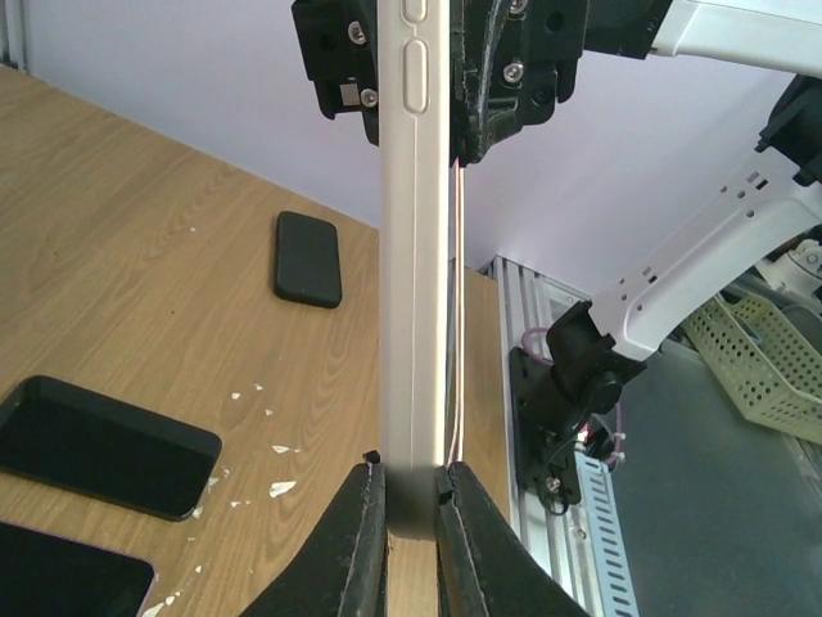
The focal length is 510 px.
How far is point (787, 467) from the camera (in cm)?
72.6
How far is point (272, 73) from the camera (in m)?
0.657
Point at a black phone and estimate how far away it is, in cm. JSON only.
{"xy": [69, 437], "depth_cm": 34.5}
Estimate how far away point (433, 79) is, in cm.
8.2
